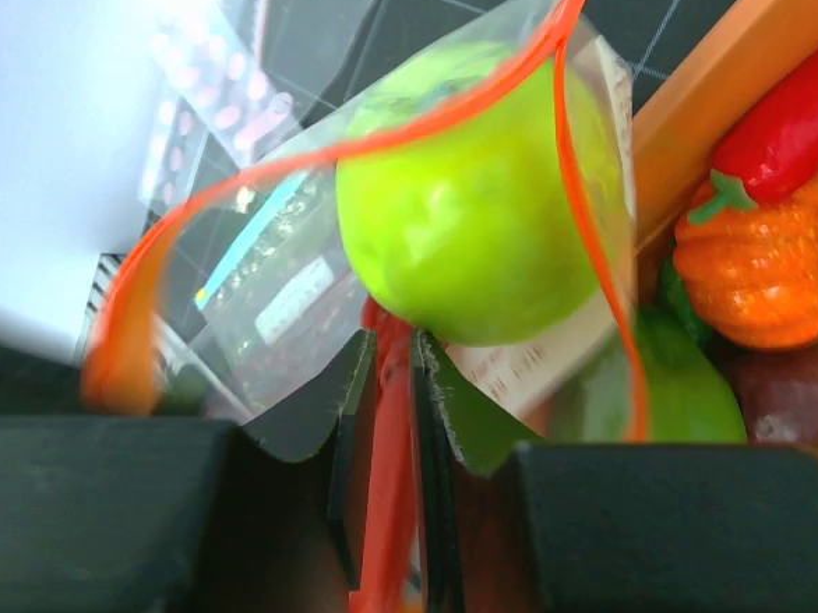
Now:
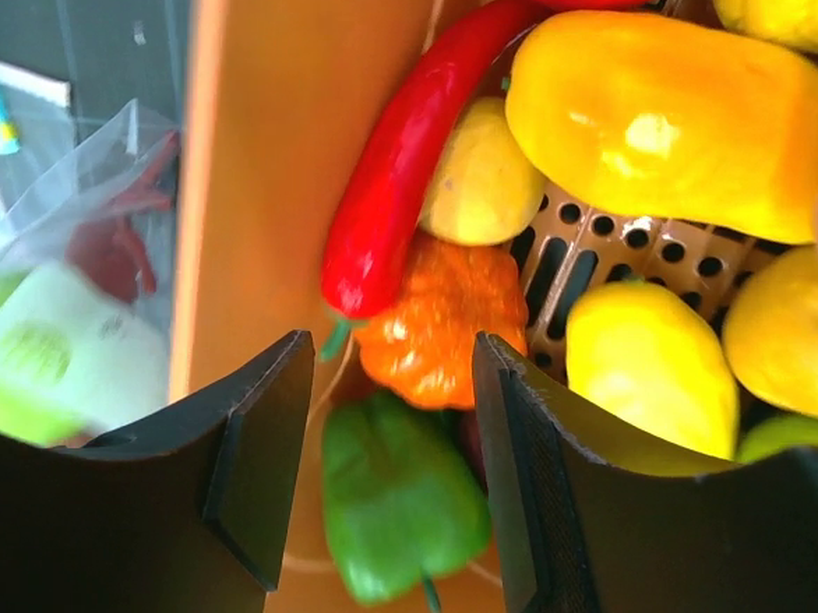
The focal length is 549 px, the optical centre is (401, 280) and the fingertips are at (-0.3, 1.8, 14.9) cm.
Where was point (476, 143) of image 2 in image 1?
out of view
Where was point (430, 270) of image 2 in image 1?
[817, 190]
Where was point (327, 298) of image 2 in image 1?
[728, 164]
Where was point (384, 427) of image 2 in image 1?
[660, 332]
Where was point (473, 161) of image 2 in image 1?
out of view
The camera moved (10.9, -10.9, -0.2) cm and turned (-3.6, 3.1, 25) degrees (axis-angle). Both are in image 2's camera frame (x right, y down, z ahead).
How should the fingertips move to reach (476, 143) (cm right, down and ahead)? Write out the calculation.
In image 1: out of view, so can't triangulate
Depth by eye ≈ 20.4 cm
Right of the camera = (x - centre x) · depth / focal length = (476 - 401) · 20.4 / 549 = 2.8 cm
Down from the camera = (y - centre y) · depth / focal length = (143 - 280) · 20.4 / 549 = -5.1 cm
From the fingertips = (right, down, depth) - fingertips = (2.8, -5.1, 20.4) - (-0.3, 1.8, 14.9) = (3.1, -6.9, 5.5) cm
Would the fingertips close on that exact spot? no
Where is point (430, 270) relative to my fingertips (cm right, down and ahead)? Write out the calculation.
In image 1: (817, 190)
Lens distortion: small
With the camera's turn undone = (817, 190) rotated by (3.6, -3.1, -25) degrees = (699, -1)
Disparity in y = -1 - 270 = -271 px
Pixels from centre = -1 - 280 = -281 px
Depth = (focal length · move down - pixels from centre · move ahead) / disparity = (549 · (-10.9) - (-281) · (-0.2)) / (-271) = (-5984.1 - 56.2) / (-271) = -6040.3 / (-271) = 22.3 cm
Right of the camera = (x - centre x) · depth / focal length = (430 - 401) · 22.3 / 549 = 1.2 cm
Down from the camera = (y - centre y) · depth / focal length = (270 - 280) · 22.3 / 549 = -0.4 cm
From the fingertips = (right, down, depth) - fingertips = (1.2, -0.4, 22.3) - (-0.3, 1.8, 14.9) = (1.5, -2.2, 7.4) cm
Would the fingertips close on that exact spot? no
